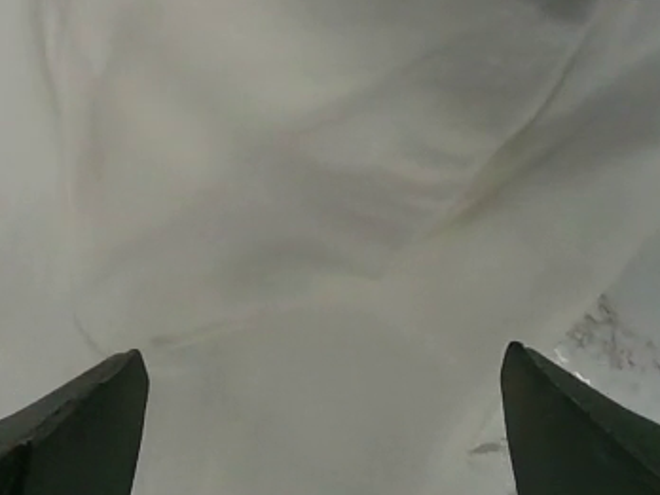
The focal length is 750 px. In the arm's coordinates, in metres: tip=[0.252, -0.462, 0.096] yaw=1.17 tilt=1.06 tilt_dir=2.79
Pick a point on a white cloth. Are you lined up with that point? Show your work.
White cloth: pixel (245, 116)
Spot straight below the gripper: (348, 382)
Offset right in the picture: about -0.032 m
Offset up in the picture: about 0.086 m
Picture right, in the arm's axes = (cos(yaw), sin(yaw)) = (cos(1.17), sin(1.17)) = (0.390, 0.921)
Picture up, in the arm's axes = (-sin(yaw), cos(yaw)) = (-0.921, 0.390)
Move = offset right * picture right + offset up * picture up = -0.032 * (0.390, 0.921) + 0.086 * (-0.921, 0.390) = (-0.092, 0.004) m
Goal = tip + move = (0.252, -0.462) + (-0.092, 0.004) = (0.160, -0.458) m
Length of the move = sqrt((-0.092)^2 + 0.004^2) = 0.092 m
Lined up (within 0.02 m)? 0.092 >= 0.02, so no
